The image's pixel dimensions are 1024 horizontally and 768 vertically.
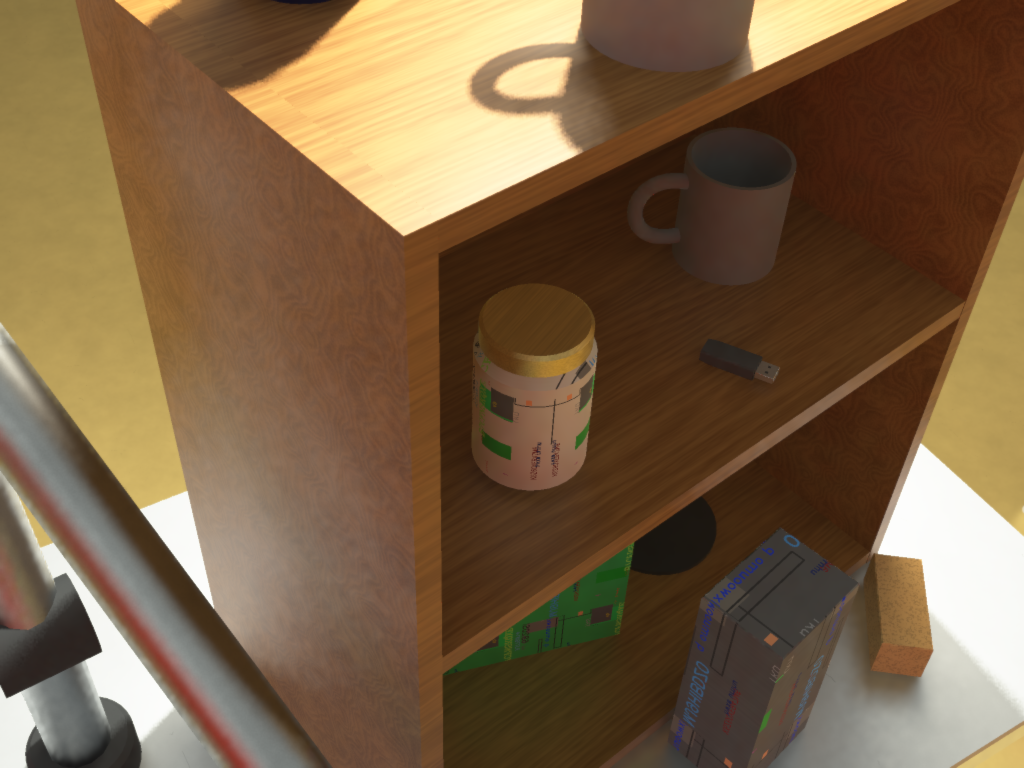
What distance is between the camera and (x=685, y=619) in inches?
37.50

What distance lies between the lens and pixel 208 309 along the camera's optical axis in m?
0.606

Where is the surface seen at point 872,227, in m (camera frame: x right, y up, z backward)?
(0.247, 0.107, -0.852)

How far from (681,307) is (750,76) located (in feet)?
1.026

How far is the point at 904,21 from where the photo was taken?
557mm

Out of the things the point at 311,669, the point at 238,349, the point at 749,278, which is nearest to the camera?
the point at 238,349

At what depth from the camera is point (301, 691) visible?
796mm

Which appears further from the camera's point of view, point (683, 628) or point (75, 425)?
point (683, 628)

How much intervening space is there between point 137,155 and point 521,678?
492 millimetres

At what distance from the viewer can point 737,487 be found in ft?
3.444

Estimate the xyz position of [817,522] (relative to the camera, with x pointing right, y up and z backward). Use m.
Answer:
(0.251, -0.114, -1.025)

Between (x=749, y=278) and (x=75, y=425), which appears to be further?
(x=749, y=278)

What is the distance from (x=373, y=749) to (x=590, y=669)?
0.238 m

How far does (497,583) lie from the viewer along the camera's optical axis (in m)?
0.644

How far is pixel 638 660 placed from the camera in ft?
3.035

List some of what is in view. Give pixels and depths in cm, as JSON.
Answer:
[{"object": "USB stick", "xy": [737, 361], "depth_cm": 75.6}, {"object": "jar", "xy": [532, 386], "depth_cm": 62.8}]

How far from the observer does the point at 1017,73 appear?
71.7 centimetres

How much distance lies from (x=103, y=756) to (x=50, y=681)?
0.337ft
